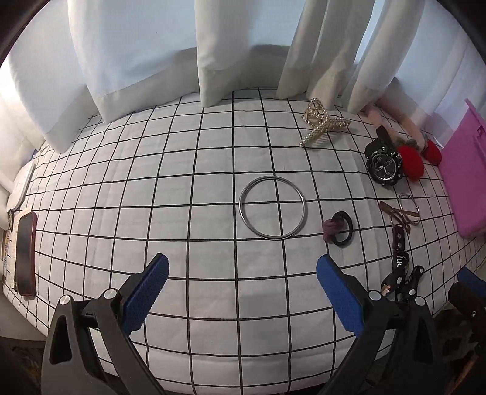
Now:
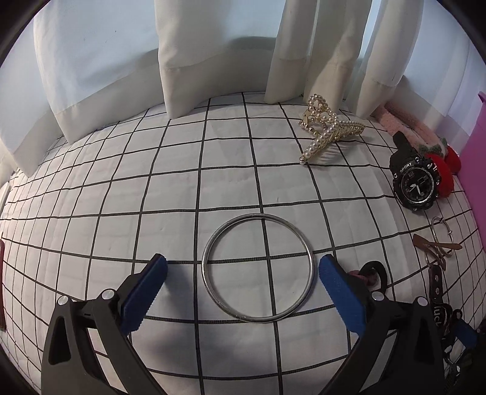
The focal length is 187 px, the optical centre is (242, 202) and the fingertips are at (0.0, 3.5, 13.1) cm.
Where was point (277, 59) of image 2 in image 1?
[288, 68]
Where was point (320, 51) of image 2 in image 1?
[322, 62]
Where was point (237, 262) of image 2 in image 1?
[259, 204]
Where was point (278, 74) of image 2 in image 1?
[288, 78]
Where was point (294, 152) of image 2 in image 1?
[296, 139]
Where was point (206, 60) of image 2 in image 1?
[233, 64]
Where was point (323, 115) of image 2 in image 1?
[319, 112]
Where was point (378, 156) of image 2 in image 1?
[359, 143]
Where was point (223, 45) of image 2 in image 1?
[247, 51]
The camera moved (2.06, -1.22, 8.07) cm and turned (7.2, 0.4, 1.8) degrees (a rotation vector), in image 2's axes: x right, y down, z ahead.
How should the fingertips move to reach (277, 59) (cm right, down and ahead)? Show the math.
In image 1: (288, 68)
Lens distortion: too large to triangulate
Depth by eye ≈ 16.1 cm
Right of the camera ≈ 4.0 cm
Down from the camera ≈ -16.1 cm
From the fingertips = (right, down, depth) − fingertips = (4.0, -16.1, 16.1) − (0.0, 3.5, 13.1) = (4.0, -19.6, 3.0) cm
If I closed now, would that point be between the fingertips? no
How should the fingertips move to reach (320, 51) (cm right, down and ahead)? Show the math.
In image 1: (322, 62)
Lens distortion: large, but it mostly cancels out here
Corrected for the turn = (322, 62) rotated by (-7.2, -0.4, -1.8) degrees = (310, 94)
Shift in y = 94 − 51 = 43 px
Pixels from centre = 94 − 202 = -108 px
Depth = (focal length × move down − pixels from centre × move ahead) ÷ shift = (187 × (-1.22) − (-108) × 8.07) ÷ 43 = (-228.14 − (-871.56)) ÷ 43 = 643.42 ÷ 43 = 15.0 cm
Right of the camera ≈ 9.2 cm
Down from the camera ≈ -17.7 cm
From the fingertips = (right, down, depth) − fingertips = (9.2, -17.7, 15.0) − (0.0, 3.5, 13.1) = (9.2, -21.2, 1.9) cm
If I closed now, would that point be between the fingertips? no
